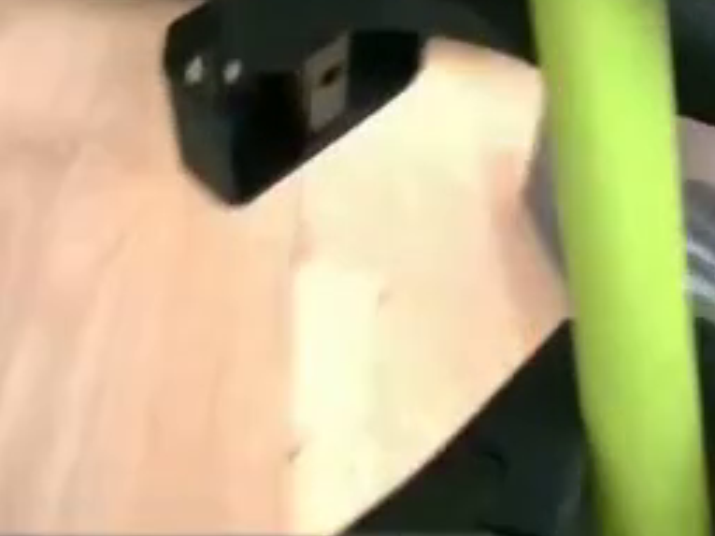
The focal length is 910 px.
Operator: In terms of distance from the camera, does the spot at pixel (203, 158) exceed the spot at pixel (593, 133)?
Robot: yes
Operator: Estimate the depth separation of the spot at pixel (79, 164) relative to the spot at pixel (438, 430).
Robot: Estimated 7.3cm.
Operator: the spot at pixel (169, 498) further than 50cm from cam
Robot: no
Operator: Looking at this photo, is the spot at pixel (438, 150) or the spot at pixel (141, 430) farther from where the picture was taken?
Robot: The spot at pixel (438, 150), by depth.
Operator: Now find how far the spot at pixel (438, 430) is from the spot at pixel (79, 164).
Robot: I'd say 19.6cm.
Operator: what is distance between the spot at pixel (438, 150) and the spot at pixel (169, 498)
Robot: Looks like 23.2cm.
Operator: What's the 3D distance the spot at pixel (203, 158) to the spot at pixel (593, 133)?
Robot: approx 10.6cm
